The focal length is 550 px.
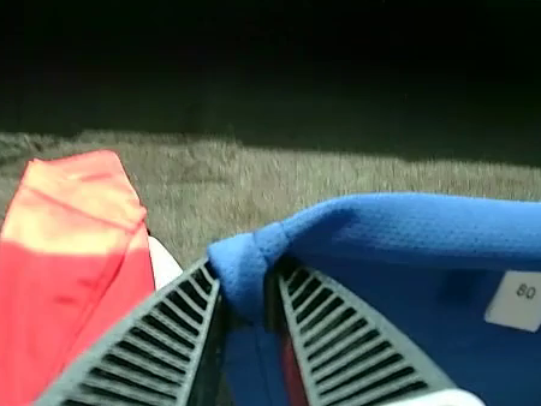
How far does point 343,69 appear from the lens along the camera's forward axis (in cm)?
46.6

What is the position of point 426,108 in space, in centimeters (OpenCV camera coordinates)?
(13.0, -7.9, 44.6)

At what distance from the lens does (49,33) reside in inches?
19.36

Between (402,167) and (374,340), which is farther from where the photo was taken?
(402,167)

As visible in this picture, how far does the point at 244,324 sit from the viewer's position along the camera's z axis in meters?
0.122

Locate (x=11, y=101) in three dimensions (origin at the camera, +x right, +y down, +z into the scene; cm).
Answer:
(-21.5, -8.5, 46.5)

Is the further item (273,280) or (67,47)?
(67,47)

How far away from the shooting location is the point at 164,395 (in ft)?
0.285

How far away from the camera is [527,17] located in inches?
18.99

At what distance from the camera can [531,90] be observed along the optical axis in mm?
450

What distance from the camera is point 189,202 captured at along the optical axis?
42.1 centimetres

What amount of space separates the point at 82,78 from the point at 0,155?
9.0 cm

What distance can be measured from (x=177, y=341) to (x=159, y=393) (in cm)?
1.3

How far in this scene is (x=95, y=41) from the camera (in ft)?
1.594

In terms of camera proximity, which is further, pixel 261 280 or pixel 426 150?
pixel 426 150

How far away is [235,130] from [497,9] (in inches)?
10.64

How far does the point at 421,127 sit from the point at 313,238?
343 millimetres

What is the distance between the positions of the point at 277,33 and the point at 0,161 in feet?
0.825

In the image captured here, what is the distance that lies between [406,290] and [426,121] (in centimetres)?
33.3

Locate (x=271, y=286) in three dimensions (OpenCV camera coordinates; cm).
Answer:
(0.0, 1.8, 12.0)

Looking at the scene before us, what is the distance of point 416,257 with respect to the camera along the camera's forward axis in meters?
0.125
